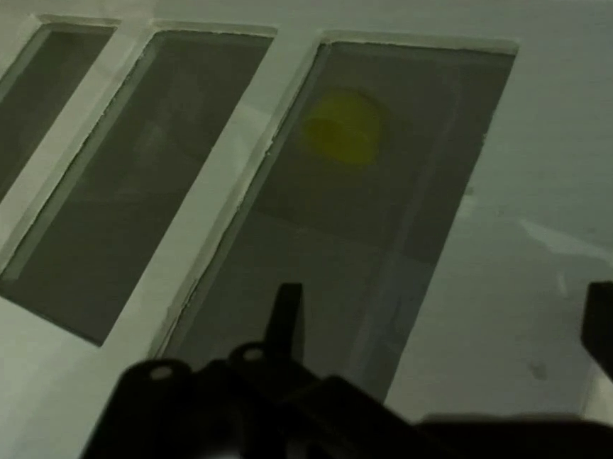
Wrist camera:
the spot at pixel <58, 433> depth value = 22.6 centimetres
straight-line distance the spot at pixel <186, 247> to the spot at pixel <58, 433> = 9.3 centimetres
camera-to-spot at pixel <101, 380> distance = 23.0 centimetres
